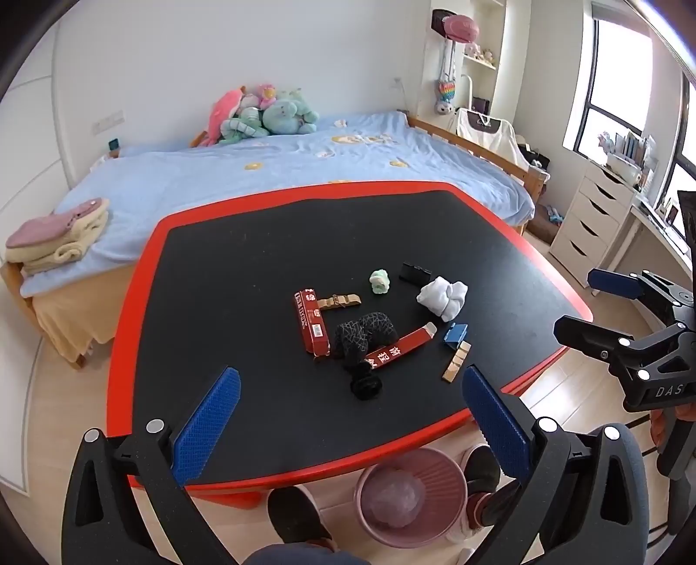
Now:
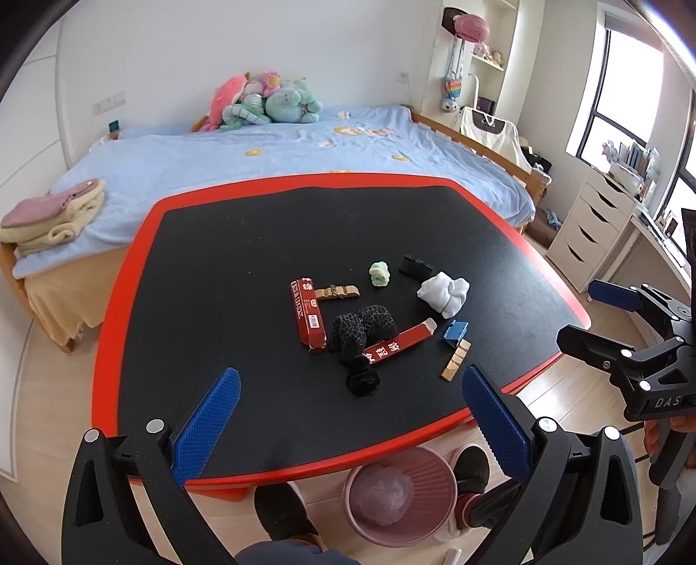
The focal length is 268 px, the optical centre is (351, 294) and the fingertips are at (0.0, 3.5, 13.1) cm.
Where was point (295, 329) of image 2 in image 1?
[299, 338]
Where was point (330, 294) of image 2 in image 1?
[332, 304]
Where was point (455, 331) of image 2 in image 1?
[455, 334]
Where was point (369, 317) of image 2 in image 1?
[369, 324]
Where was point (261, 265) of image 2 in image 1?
[265, 278]
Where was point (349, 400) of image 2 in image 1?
[353, 404]
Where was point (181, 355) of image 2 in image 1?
[190, 367]
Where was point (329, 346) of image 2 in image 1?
[332, 353]
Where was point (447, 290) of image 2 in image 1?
[445, 294]
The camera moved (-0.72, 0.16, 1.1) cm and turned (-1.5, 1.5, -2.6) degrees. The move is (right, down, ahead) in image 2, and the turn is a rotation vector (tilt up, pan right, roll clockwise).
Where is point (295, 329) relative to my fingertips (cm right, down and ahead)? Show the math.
Same point in image 1: (299, 338)
Lens distortion: small
Without the rotation = (299, 338) rotated by (1.5, -1.5, 2.6) degrees = (290, 328)
Shift in x = 290 - 295 = -5 px, too small to triangulate
Depth by eye ~ 27.0 cm
Right of the camera ~ -5.8 cm
Down from the camera ~ 3.6 cm
From the fingertips = (right, down, depth) - fingertips = (-5.8, 3.6, 27.0) - (0.0, 3.5, 13.1) = (-5.8, 0.1, 13.9) cm
Would closing now pinch that exact spot? no
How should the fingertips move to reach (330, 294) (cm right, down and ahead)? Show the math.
Same point in image 1: (332, 304)
Lens distortion: small
Without the rotation = (332, 304) rotated by (1.5, -1.5, 2.6) degrees = (325, 296)
Shift in x = 325 - 330 = -5 px, too small to triangulate
Depth by eye ~ 29.9 cm
Right of the camera = (x - centre x) * depth / focal length = (330 - 351) * 29.9 / 268 = -2.3 cm
Down from the camera = (y - centre y) * depth / focal length = (294 - 294) * 29.9 / 268 = 0.0 cm
From the fingertips = (right, down, depth) - fingertips = (-2.3, 0.0, 29.9) - (0.0, 3.5, 13.1) = (-2.3, -3.5, 16.8) cm
Would closing now pinch that exact spot? no
